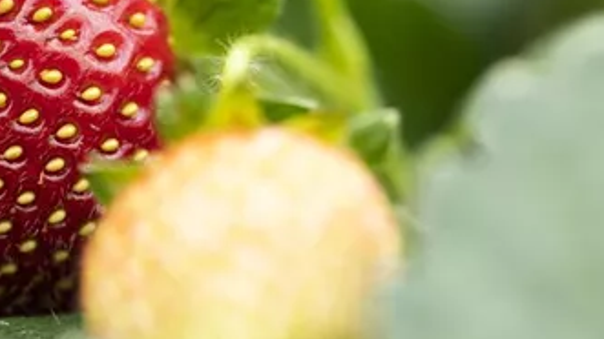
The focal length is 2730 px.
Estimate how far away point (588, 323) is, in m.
0.141
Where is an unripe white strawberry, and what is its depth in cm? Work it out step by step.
Position in the image: (247, 263)
Endpoints: (83, 274), (400, 252)
Size in the image = √((400 - 83)² + (274 - 252)²) = 318 px
Real size ≈ 1.8 cm
Depth = focal length · real size / size in the image = 2730 · 1.8 / 318 = 15.5 cm
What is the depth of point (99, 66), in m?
0.186
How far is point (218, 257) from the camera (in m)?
0.156
